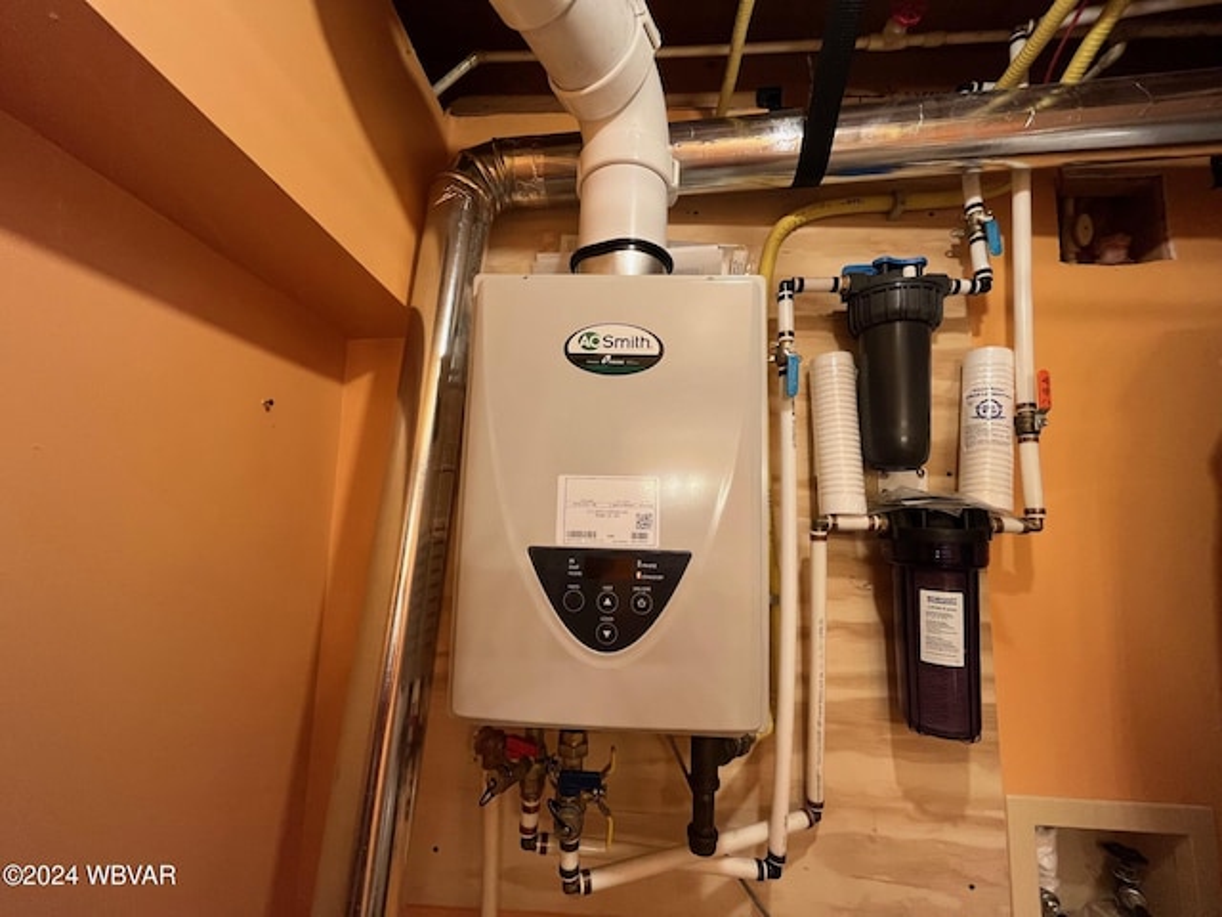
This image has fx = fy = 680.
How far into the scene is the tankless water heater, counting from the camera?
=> 78 cm.
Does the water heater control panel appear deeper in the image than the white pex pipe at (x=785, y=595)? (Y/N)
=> N.
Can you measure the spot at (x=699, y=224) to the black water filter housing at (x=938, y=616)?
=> 72 cm.
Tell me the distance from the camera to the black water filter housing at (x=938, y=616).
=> 92 cm.
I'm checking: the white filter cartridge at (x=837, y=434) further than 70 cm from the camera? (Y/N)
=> Y.
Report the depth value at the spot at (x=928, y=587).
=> 93 cm.
